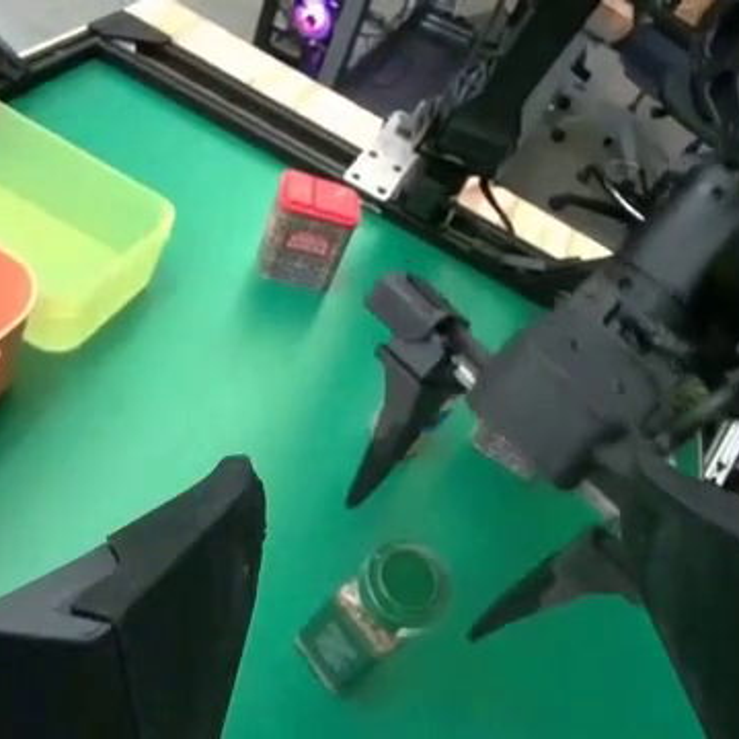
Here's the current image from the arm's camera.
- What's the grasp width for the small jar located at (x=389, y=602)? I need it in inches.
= 1.5
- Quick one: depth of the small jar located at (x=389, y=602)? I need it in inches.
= 12.2
